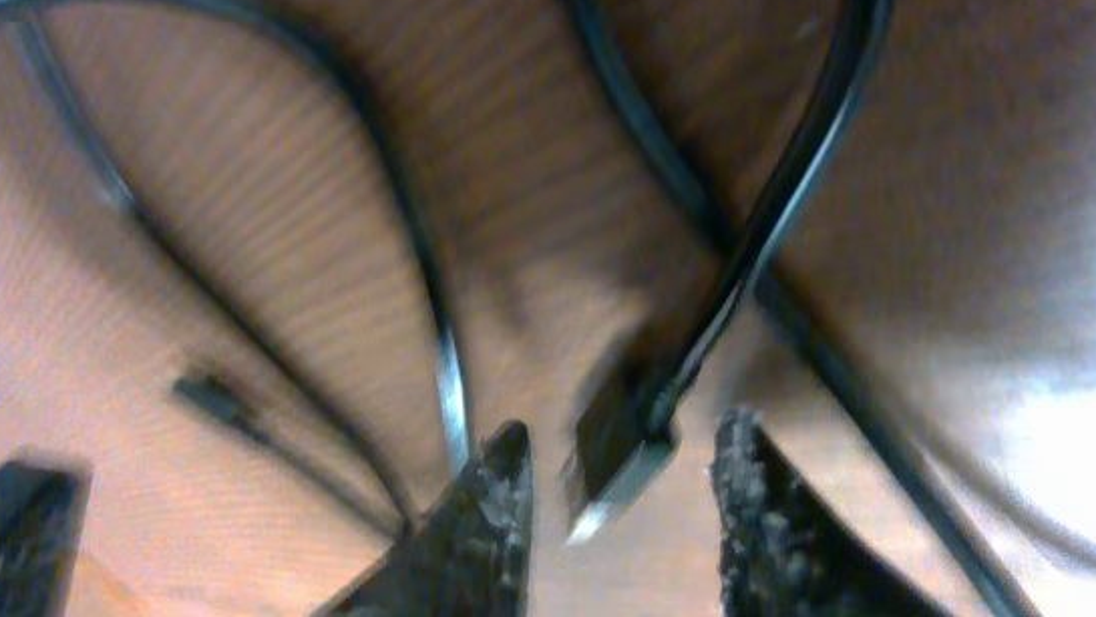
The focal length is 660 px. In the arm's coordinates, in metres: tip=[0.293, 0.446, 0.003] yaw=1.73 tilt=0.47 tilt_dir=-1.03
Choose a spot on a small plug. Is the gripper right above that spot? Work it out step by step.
Small plug: pixel (624, 453)
Going straight down, the gripper lands at: (615, 483)
Error right in the image ≈ 0.001 m
Error up in the image ≈ 0.006 m
Image right, in the arm's axes = (cos(yaw), sin(yaw)) = (cos(1.73), sin(1.73)) = (-0.159, 0.987)
Image up, in the arm's axes = (-sin(yaw), cos(yaw)) = (-0.987, -0.159)
Move = error right × image right + error up × image up = 0.001 × (-0.159, 0.987) + 0.006 × (-0.987, -0.159) = (-0.006, 0.000) m
Target = tip + move = (0.293, 0.446) + (-0.006, 0.000) = (0.287, 0.446) m
Distance to move = √((-0.006)² + 0.000²) = 0.006 m
Lined up (within 0.02 m)? 0.006 < 0.02, so yes
